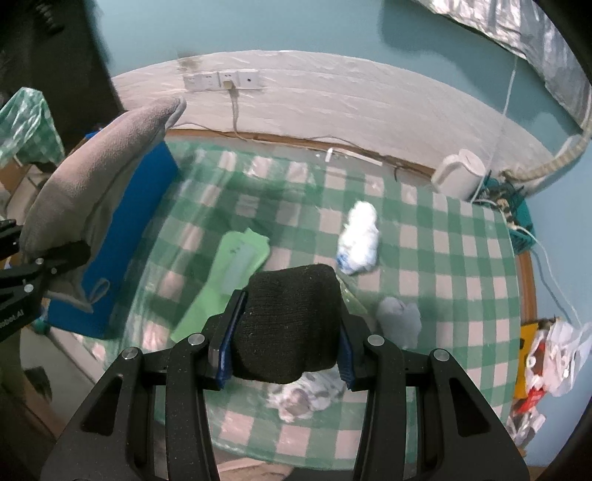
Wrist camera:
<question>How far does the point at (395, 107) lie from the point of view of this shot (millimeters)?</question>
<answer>629</answer>
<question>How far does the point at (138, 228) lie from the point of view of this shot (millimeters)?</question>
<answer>283</answer>
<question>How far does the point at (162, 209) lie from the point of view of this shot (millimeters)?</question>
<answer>308</answer>
